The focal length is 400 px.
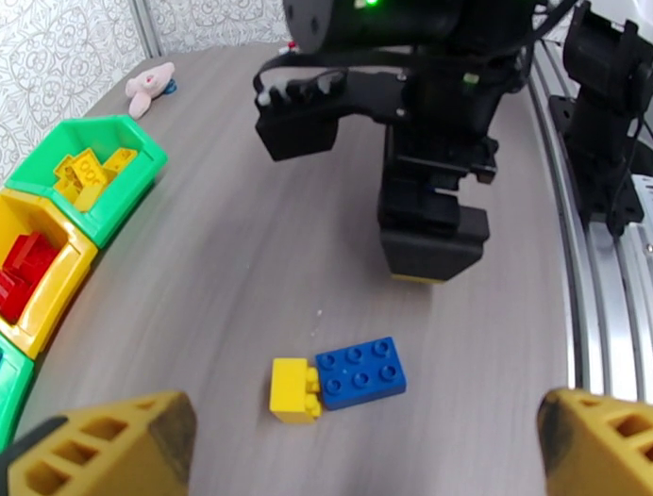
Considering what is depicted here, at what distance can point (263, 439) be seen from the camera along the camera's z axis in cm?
21.7

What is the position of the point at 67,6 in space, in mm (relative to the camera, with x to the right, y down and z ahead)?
(-482, -418, 467)

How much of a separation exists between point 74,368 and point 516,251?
0.370m

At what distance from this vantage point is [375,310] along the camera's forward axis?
0.862 ft

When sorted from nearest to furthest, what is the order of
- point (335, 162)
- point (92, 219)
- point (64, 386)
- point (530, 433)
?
point (530, 433), point (64, 386), point (92, 219), point (335, 162)

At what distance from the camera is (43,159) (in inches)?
14.31

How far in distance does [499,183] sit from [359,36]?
0.245m

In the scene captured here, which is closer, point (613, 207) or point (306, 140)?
point (306, 140)

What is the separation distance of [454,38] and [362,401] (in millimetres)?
197

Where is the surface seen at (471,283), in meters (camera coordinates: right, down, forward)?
(0.101, 0.025, 0.264)

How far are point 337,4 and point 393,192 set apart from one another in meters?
0.107

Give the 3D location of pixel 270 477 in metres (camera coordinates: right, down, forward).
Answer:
(-0.036, 0.137, 0.201)

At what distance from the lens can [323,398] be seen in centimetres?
22.6

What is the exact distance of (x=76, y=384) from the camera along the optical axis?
251 millimetres

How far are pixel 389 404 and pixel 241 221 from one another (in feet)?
0.643

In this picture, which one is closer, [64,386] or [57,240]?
[64,386]

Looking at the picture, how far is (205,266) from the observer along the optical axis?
308 mm

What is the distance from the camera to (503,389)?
0.212m

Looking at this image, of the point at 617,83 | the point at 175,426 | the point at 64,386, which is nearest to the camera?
the point at 175,426

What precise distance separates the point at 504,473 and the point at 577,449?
5.81 inches

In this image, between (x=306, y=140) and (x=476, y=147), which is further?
(x=306, y=140)

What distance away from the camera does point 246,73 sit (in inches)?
20.53

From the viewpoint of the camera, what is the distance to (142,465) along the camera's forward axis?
0.225 feet
